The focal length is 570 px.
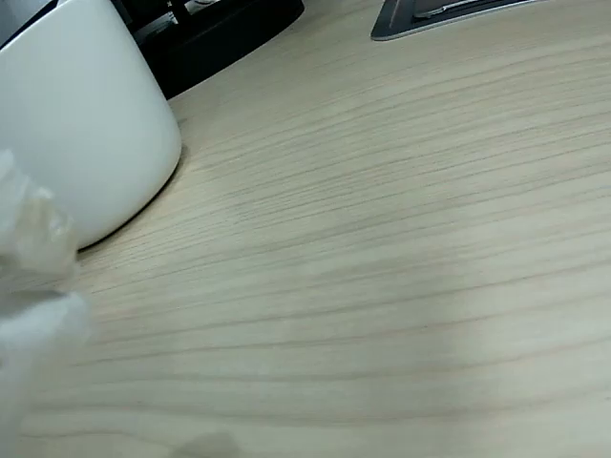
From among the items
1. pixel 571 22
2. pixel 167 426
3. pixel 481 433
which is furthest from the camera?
pixel 571 22

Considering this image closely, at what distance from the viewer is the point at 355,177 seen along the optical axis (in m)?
0.147

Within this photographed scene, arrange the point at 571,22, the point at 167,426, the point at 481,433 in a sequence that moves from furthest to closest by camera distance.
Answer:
the point at 571,22, the point at 167,426, the point at 481,433

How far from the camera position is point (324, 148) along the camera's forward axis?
0.170 meters

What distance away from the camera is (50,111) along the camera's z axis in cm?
15.6

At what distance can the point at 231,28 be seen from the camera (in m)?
0.319

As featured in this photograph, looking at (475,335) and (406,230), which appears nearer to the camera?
(475,335)

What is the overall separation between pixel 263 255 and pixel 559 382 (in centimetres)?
8.2

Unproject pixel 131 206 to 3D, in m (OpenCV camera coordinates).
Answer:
(-0.071, -0.013, 0.191)

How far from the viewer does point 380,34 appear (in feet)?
0.772

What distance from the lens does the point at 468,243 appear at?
0.107 m

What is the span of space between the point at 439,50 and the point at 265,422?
5.93 inches

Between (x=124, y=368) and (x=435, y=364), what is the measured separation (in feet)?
0.255

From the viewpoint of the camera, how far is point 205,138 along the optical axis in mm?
232

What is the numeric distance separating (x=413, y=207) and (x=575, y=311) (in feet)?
0.166

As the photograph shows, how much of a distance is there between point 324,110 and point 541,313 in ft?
0.421

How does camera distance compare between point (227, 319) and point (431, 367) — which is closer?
point (431, 367)

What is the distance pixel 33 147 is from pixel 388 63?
13.2cm

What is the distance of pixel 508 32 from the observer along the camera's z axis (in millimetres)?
181

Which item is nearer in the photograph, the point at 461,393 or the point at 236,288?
the point at 461,393

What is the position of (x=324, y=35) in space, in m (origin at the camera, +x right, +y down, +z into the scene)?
(-0.004, -0.109, 0.283)

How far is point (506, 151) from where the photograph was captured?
0.125 m

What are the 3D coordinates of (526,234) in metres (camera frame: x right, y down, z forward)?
(0.036, -0.001, 0.101)
